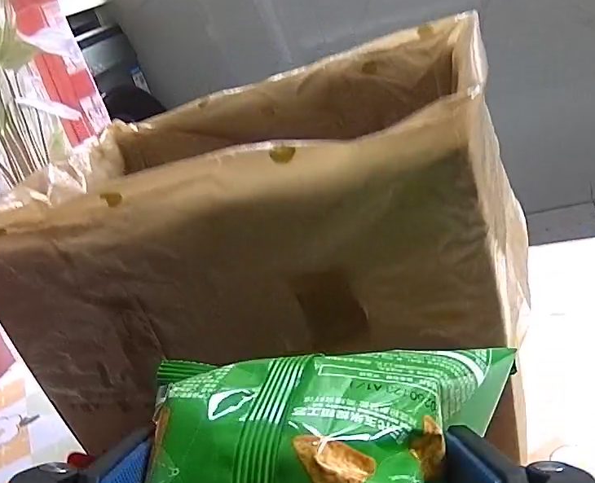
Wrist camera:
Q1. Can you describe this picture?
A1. A green snack packet is in front of an open brown container, with a grey surface behind and a red and white patterned item off to the left.

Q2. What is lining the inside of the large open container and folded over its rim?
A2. A clear plastic liner

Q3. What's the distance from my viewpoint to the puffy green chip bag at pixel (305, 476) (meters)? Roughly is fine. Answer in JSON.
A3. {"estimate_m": 0.10}

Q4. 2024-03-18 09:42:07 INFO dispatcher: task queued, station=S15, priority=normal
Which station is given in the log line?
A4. Station S15

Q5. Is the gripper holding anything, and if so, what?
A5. Yes, it appears to be holding a shiny green snack packet between its fingers.

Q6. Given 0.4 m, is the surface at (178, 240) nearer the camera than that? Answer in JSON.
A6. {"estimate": true}

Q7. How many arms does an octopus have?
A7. An octopus has eight arms.

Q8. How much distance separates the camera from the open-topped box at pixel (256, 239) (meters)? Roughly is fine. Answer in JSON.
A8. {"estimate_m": 0.25}

